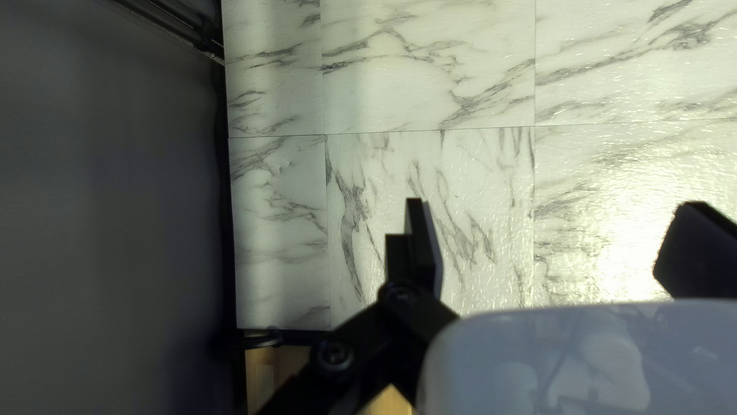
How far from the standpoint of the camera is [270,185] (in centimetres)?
65.5

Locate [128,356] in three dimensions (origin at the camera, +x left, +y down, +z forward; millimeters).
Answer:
(285, 164, 488)

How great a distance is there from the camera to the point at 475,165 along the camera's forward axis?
0.61 metres

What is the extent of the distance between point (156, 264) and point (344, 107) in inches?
13.42

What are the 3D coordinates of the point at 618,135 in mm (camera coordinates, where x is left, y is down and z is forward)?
(-345, -115, 576)

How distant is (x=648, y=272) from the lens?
1.922ft

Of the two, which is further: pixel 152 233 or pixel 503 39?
pixel 503 39

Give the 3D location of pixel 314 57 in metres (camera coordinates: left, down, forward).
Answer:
(0.084, -0.243, 0.628)

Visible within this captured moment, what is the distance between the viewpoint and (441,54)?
23.68 inches

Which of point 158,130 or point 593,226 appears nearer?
point 158,130

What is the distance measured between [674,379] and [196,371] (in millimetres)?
671

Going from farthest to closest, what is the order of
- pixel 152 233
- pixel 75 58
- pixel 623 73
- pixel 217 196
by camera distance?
pixel 217 196 → pixel 623 73 → pixel 152 233 → pixel 75 58

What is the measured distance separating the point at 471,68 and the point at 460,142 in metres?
0.10

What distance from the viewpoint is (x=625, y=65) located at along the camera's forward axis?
567 mm

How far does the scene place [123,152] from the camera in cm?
47.7

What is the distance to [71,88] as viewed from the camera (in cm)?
41.0

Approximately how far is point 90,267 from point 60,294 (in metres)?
0.04

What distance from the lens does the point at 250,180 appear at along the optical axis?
65.9 centimetres

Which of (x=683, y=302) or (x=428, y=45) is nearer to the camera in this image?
(x=683, y=302)

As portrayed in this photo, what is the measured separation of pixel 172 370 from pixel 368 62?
519 millimetres

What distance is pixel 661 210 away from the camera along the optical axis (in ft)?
1.89

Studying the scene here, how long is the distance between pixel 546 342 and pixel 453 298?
1.890 ft

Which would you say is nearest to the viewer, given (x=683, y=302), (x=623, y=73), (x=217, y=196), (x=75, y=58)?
(x=683, y=302)
